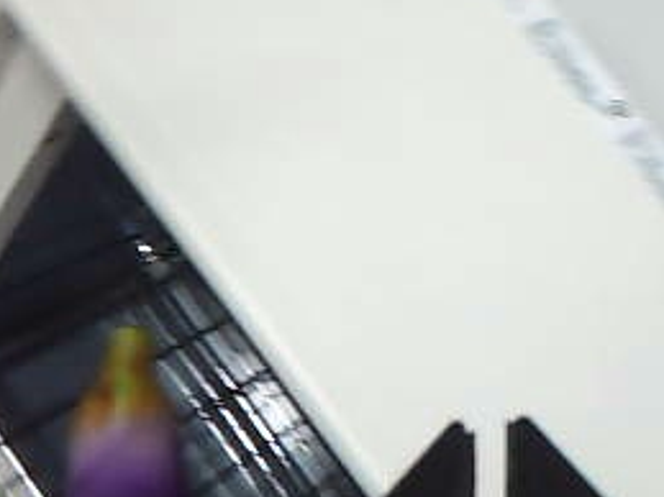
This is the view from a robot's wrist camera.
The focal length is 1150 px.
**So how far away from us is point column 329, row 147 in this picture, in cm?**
About 31.9 centimetres from the camera.

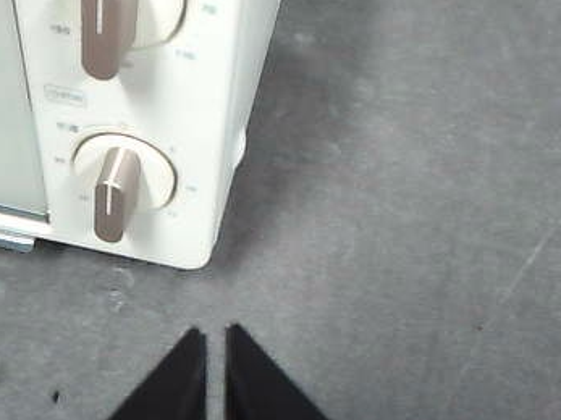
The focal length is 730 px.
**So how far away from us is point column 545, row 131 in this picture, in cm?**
About 40.5 centimetres from the camera.

